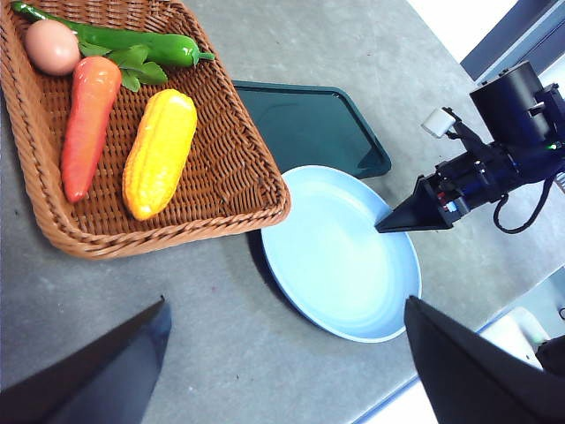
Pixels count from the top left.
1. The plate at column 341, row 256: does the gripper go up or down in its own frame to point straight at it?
For pointing at the plate at column 341, row 256, the required vertical shift in the gripper's frame is down.
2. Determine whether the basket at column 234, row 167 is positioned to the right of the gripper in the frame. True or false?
false
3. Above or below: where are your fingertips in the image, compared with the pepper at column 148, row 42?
In the image, the fingertips are below the pepper at column 148, row 42.
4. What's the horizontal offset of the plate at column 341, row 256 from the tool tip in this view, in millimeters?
Maybe 56 mm right.
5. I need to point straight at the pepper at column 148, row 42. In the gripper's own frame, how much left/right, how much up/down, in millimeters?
The alignment correction needed for the pepper at column 148, row 42 in the end effector's frame is 140 mm left and 89 mm up.
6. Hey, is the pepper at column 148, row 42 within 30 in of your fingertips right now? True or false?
true
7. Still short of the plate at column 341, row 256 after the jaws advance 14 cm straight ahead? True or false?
true
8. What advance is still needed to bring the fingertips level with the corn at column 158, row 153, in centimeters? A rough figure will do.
Close to 22 cm.
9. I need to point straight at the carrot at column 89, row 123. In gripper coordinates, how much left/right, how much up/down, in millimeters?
The gripper should go 162 mm left and 25 mm up.
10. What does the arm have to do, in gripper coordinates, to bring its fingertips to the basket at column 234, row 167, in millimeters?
The fingertips will meet the basket at column 234, row 167 after a gripper-frame move of 55 mm left, 24 mm down and 275 mm forward.
